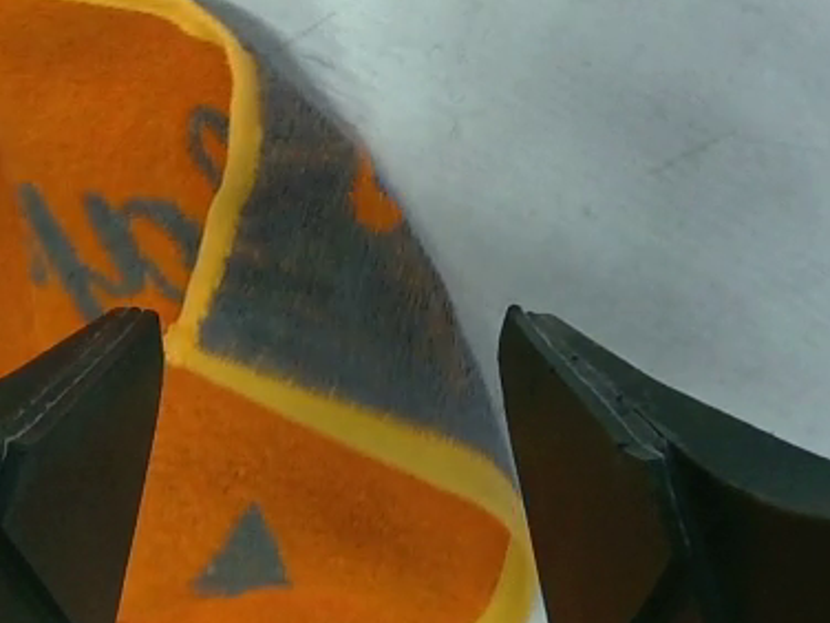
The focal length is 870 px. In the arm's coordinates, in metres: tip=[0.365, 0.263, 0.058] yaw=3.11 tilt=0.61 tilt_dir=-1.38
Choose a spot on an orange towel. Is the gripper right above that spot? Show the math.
Orange towel: at (38, 144)
Spot straight below the gripper: (349, 234)
Error right in the picture ≈ -0.068 m
Error up in the picture ≈ 0.020 m
Picture right, in the arm's axes = (cos(yaw), sin(yaw)) = (cos(3.11), sin(3.11)) = (-1.000, 0.032)
Picture up, in the arm's axes = (-sin(yaw), cos(yaw)) = (-0.032, -1.000)
Move = error right × picture right + error up × picture up = -0.068 × (-1.000, 0.032) + 0.020 × (-0.032, -1.000) = (0.067, -0.022) m
New position = tip + move = (0.365, 0.263) + (0.067, -0.022) = (0.432, 0.241) m
Distance to move = √(0.067² + (-0.022)²) = 0.071 m
Lined up (within 0.02 m)? 0.071 ≥ 0.02, so no
